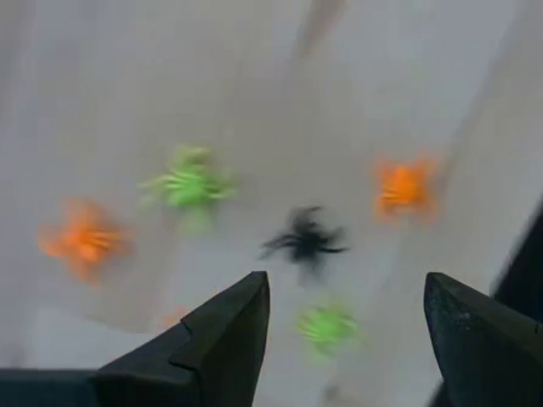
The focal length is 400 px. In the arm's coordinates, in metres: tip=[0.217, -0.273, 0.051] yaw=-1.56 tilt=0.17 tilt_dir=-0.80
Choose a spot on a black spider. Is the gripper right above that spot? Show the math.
Black spider: at (307, 239)
Going straight down, the gripper lands at: (321, 235)
Gap right in the picture ≈ -0.006 m
Gap up in the picture ≈ -0.002 m
Picture right, in the arm's axes = (cos(yaw), sin(yaw)) = (cos(-1.56), sin(-1.56)) = (0.011, -1.000)
Picture up, in the arm's axes = (-sin(yaw), cos(yaw)) = (1.000, 0.011)
Move = gap right · picture right + gap up · picture up = -0.006 · (0.011, -1.000) + (-0.002) · (1.000, 0.011) = (-0.002, 0.006) m
Goal = tip + move = (0.217, -0.273) + (-0.002, 0.006) = (0.215, -0.267) m
Length of the move = √((-0.002)² + 0.006²) = 0.006 m
Lined up (within 0.02 m)? 0.006 < 0.02, so yes
